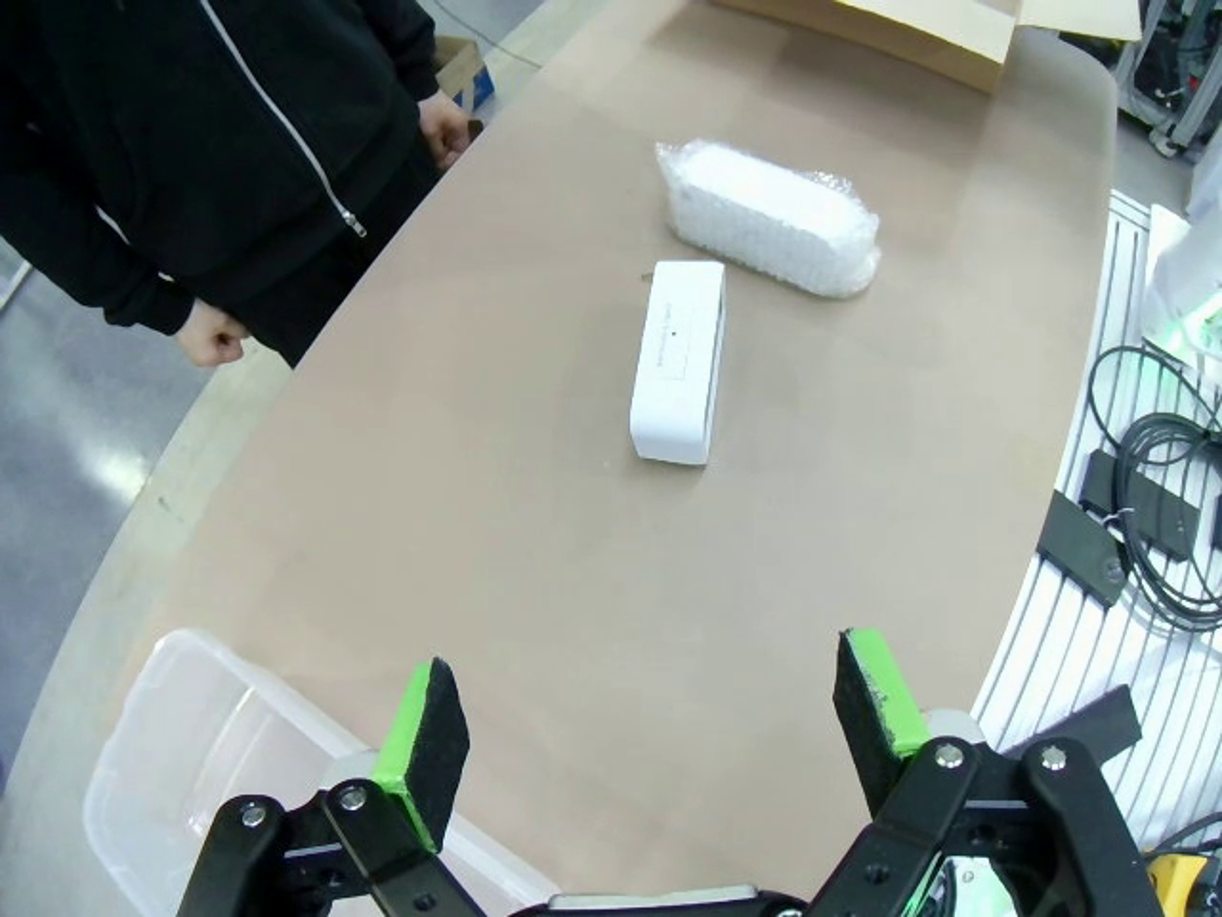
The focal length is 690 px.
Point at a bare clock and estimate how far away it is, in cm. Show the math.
Position in the image: (678, 365)
Edges: (667, 460), (687, 261)
Apparent size = √((687 - 667)² + (460 - 261)²) = 200 px
Physical size ≈ 13.9 cm
Distance from the camera = focal length × physical size / apparent size = 690 × 13.9 / 200 = 48.0 cm
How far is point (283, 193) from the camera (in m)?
0.582
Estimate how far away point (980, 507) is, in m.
0.449
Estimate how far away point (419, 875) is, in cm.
7.7
